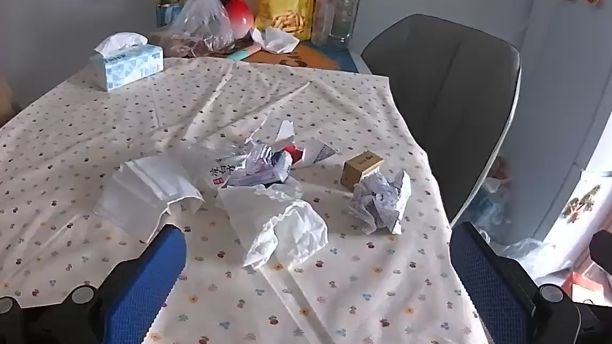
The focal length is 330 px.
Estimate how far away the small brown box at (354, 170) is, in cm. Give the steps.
Physical size ≈ 5.3 cm
Edges: (340, 183), (374, 153)
Size in pixels = √((374 - 340)² + (183 - 153)²) = 45 px
Depth = focal length · physical size / size in pixels = 330 · 5.3 / 45 = 38.9 cm
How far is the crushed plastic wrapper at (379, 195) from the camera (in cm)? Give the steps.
Physical size ≈ 5.5 cm
Edges: (379, 170), (380, 227)
Size in pixels = √((380 - 379)² + (227 - 170)²) = 57 px
Depth = focal length · physical size / size in pixels = 330 · 5.5 / 57 = 31.8 cm
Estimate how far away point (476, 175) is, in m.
0.707
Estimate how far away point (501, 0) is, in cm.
105.3
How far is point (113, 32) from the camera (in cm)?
109.7
